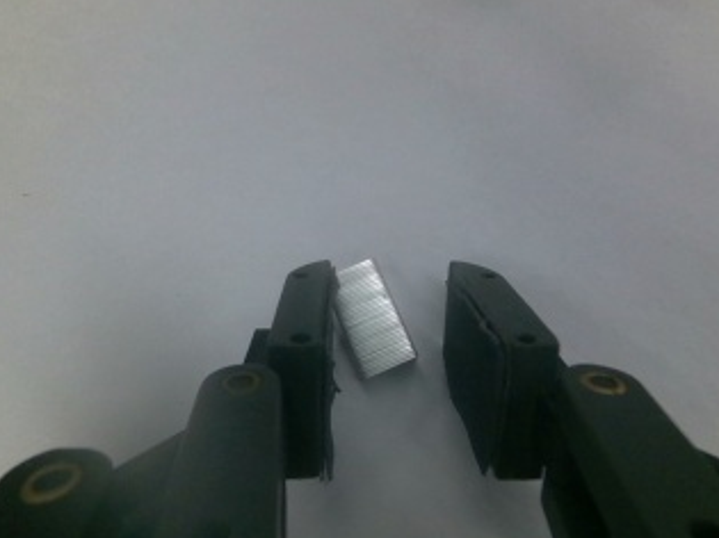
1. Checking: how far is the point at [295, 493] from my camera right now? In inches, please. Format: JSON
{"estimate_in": 4.2}
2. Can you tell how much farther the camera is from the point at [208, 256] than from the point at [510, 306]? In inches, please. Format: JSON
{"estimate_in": 1.6}
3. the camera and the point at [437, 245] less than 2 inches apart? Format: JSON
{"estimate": false}
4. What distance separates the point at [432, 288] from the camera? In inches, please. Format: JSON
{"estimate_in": 4.6}
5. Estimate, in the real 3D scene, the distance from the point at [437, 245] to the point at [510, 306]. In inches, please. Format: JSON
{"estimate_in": 1.6}
